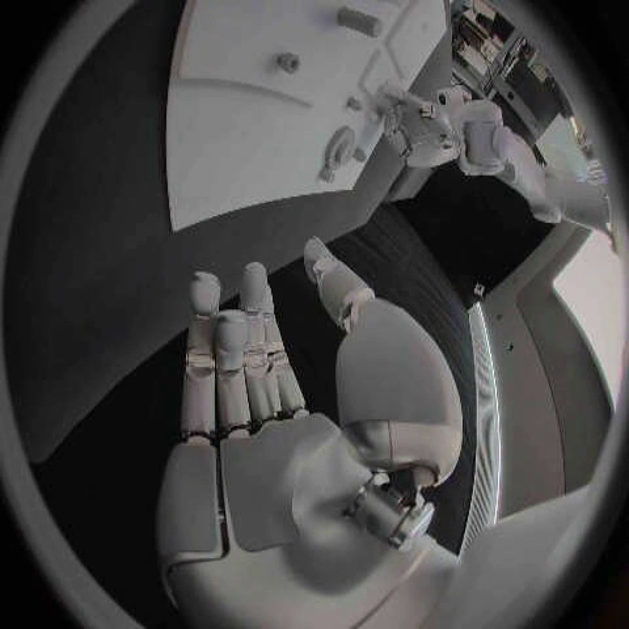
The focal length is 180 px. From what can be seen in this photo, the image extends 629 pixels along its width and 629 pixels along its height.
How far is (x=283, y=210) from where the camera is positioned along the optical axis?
0.239 metres

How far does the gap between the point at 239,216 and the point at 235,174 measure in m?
0.052

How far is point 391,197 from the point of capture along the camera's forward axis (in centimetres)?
64.3

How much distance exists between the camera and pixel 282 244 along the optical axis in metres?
0.302

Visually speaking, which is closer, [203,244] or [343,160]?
[203,244]

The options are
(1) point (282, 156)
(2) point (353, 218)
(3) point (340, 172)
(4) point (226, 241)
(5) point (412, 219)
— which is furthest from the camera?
(5) point (412, 219)

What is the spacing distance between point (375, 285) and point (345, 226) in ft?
1.671

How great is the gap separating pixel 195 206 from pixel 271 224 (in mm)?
127

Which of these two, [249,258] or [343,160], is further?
[249,258]

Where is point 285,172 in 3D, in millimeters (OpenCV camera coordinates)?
(-28, -132, 180)

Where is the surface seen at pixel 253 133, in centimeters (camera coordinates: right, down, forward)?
(-4.7, -12.5, 11.7)

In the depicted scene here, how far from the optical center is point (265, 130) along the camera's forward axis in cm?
12.3

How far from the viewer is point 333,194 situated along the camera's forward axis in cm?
30.4

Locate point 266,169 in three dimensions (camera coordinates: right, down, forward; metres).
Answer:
(-0.044, -0.121, 0.159)

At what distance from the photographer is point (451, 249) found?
1.065 meters

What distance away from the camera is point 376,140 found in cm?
24.8

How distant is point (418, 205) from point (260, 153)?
132.7cm

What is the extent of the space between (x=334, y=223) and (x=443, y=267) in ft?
4.264

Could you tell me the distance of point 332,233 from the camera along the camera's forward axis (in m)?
0.441

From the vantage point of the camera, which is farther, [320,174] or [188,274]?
[320,174]

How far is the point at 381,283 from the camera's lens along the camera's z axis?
91.8 centimetres

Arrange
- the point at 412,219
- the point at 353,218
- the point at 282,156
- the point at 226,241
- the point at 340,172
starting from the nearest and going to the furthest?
the point at 282,156 < the point at 226,241 < the point at 340,172 < the point at 353,218 < the point at 412,219

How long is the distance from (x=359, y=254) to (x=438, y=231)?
75.7 centimetres
